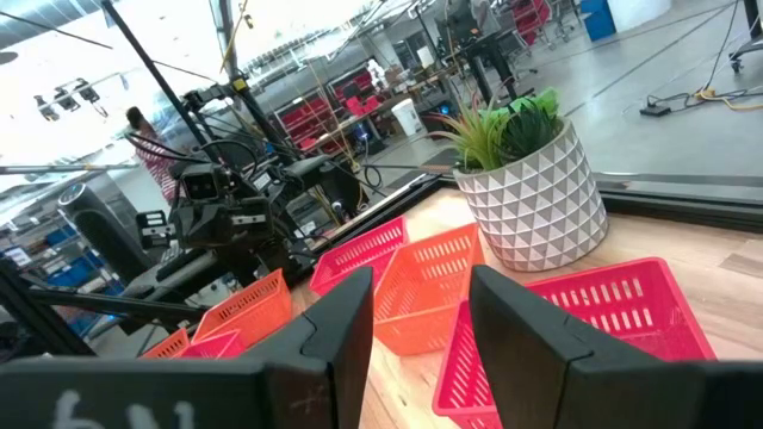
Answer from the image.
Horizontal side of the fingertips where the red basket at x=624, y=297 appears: right
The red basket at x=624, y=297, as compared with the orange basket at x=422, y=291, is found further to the right in the image.
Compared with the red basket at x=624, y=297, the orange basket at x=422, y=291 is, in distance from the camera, farther.
